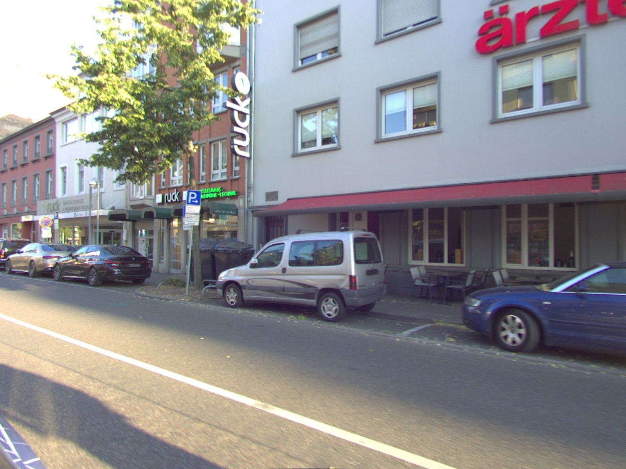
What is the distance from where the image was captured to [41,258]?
1626 centimetres

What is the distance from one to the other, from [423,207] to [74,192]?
23.6 metres

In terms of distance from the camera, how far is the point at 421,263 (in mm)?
11447

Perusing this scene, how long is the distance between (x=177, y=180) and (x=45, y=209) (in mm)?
11972

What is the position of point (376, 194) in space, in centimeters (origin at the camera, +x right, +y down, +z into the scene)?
(190, -118, 1168)

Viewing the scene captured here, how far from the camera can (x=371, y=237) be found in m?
8.21

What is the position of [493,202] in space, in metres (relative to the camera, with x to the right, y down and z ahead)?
(3.85, -0.67, 8.36)

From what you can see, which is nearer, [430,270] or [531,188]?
[531,188]

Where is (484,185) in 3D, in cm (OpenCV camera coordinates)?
(434, -120, 992)

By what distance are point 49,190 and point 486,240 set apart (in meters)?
29.1

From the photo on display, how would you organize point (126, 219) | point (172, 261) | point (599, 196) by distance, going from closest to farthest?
point (599, 196) < point (172, 261) < point (126, 219)

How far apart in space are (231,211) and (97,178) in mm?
12713

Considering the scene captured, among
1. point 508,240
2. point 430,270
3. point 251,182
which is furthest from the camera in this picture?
point 251,182

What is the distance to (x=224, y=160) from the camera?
16987 mm

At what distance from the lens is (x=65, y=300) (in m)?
9.82

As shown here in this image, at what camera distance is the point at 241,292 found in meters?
8.98

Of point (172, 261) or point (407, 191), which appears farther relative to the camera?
point (172, 261)

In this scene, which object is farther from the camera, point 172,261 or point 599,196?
point 172,261

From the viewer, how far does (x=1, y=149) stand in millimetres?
33155

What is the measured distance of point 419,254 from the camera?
11.6 metres

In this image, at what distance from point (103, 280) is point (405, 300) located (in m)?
9.90

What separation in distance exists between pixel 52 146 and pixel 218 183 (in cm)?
1828

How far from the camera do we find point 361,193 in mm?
12332
